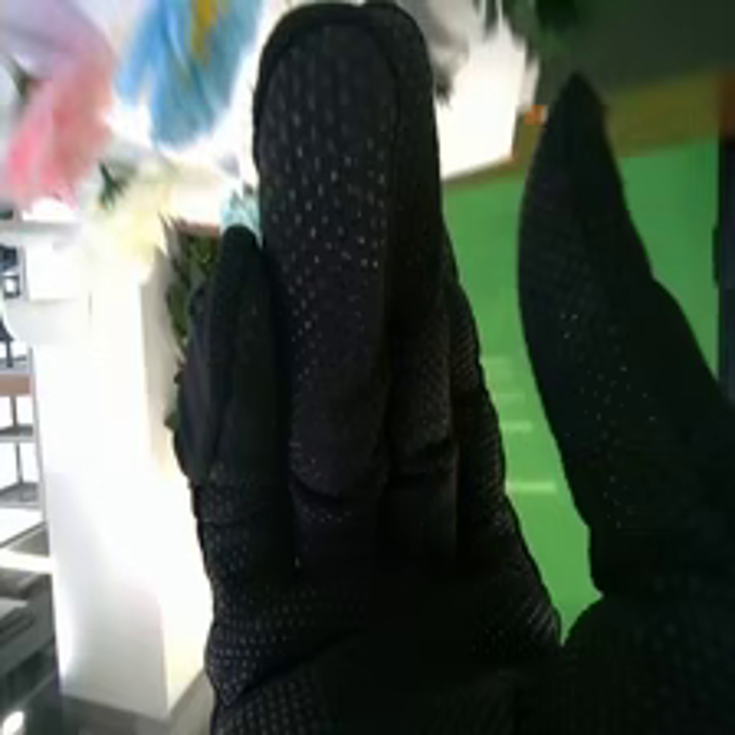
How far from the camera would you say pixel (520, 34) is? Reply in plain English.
From the lens, pixel (520, 34) is about 16.3cm away.

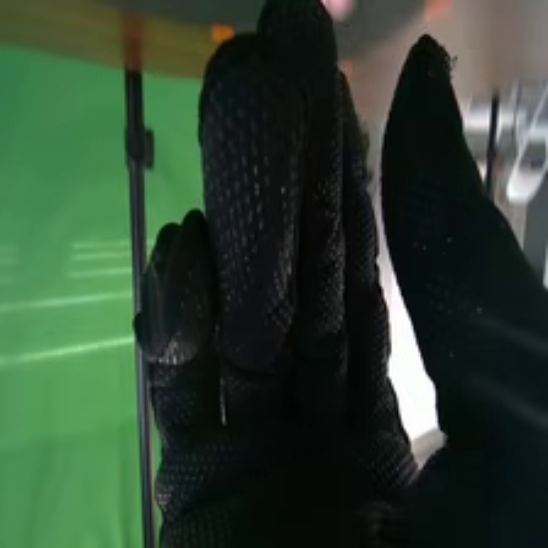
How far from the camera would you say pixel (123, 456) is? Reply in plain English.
From the lens, pixel (123, 456) is about 122.7cm away.

